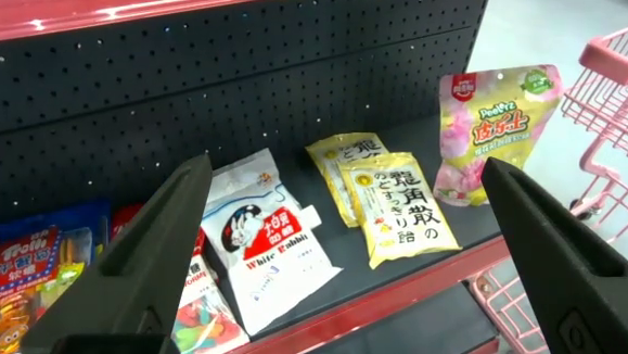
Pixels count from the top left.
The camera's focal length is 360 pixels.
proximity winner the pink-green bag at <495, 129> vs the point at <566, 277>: The point at <566, 277>
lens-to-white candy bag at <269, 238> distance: 46.5 cm
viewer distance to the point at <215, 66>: 48.7 cm
